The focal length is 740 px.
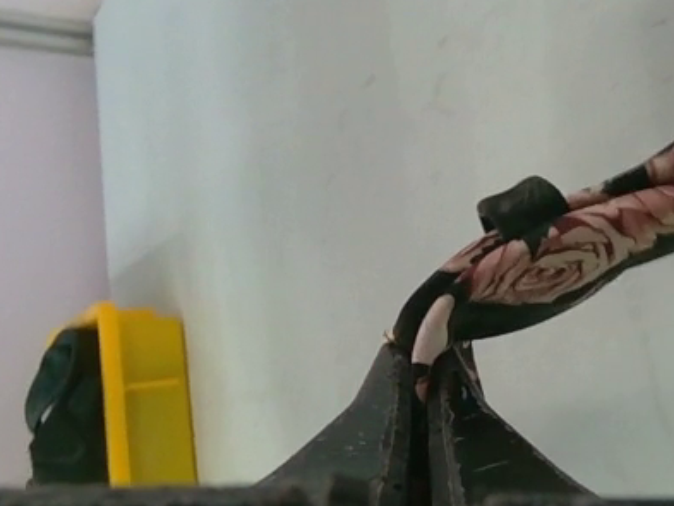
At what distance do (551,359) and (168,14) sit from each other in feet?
1.533

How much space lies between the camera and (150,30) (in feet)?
2.117

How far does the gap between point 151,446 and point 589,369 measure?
1.287 ft

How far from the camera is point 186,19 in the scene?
22.44 inches

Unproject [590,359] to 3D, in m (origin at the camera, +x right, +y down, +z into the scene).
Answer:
(0.082, 0.034, 0.230)

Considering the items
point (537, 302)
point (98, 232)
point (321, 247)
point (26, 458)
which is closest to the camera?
point (537, 302)

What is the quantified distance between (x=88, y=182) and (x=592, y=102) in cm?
73.5

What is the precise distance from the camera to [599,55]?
0.227 metres

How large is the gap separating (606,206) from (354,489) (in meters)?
0.065

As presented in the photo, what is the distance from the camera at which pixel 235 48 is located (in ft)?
1.599

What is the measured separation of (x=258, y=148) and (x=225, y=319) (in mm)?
122

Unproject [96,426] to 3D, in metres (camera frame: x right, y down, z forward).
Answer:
(-0.170, 0.125, 0.547)

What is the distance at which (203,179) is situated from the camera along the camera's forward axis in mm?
541

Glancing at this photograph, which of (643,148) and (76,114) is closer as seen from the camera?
(643,148)

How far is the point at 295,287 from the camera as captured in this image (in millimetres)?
416

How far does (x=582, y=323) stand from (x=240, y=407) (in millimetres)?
302

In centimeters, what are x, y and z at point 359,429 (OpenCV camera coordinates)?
(0.3, 2.4, 9.9)

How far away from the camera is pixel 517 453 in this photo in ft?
0.286

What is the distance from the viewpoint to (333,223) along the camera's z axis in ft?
1.234

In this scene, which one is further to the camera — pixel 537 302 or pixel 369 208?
pixel 369 208

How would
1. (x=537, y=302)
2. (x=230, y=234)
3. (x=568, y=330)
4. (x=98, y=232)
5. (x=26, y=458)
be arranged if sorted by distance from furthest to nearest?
(x=98, y=232), (x=26, y=458), (x=230, y=234), (x=568, y=330), (x=537, y=302)

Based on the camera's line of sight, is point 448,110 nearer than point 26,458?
Yes

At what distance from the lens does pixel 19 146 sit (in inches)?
33.23
